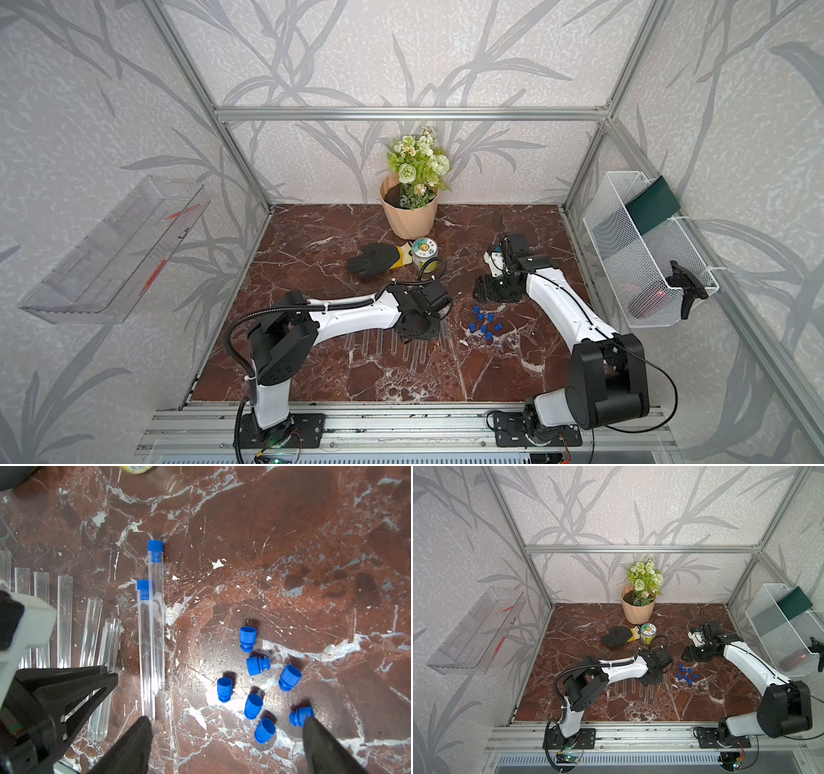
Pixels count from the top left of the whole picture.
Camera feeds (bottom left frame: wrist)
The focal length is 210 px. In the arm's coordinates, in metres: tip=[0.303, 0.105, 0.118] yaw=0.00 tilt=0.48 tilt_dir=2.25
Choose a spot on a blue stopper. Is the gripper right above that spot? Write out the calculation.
Blue stopper: at (155, 547)
Where the gripper would land: (261, 654)
Gap right in the picture ~ -0.109 m
Gap up in the picture ~ 0.095 m
Picture right, in the arm's axes = (cos(yaw), sin(yaw)) = (cos(0.00), sin(0.00)) = (1.000, 0.000)
Picture up, in the arm's axes = (-sin(yaw), cos(yaw)) = (0.000, 1.000)
Move = gap right * picture right + gap up * picture up = -0.109 * (1.000, 0.000) + 0.095 * (0.000, 1.000) = (-0.109, 0.095) m
New position = tip + move = (0.303, 0.105) + (-0.109, 0.095) = (0.194, 0.200) m
Distance to move = sqrt((-0.109)**2 + 0.095**2) = 0.145 m
Lined up (within 0.02 m)? 0.145 >= 0.02, so no
